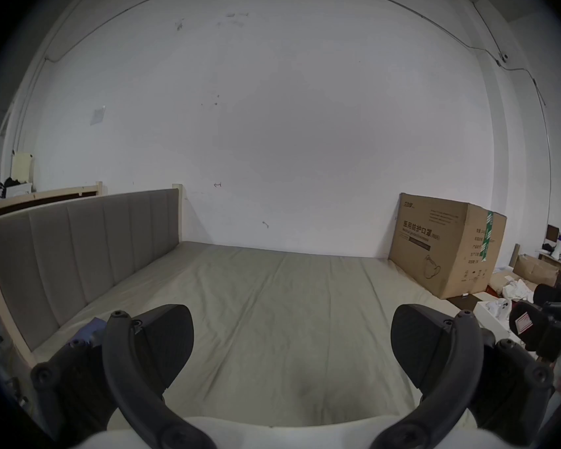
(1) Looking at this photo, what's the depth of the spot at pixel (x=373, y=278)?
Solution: ~0.892 m
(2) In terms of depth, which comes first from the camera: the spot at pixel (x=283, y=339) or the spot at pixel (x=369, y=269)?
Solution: the spot at pixel (x=283, y=339)
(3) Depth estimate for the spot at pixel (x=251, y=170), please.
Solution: ~1.127 m
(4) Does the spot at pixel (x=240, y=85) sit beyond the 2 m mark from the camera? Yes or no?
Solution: no
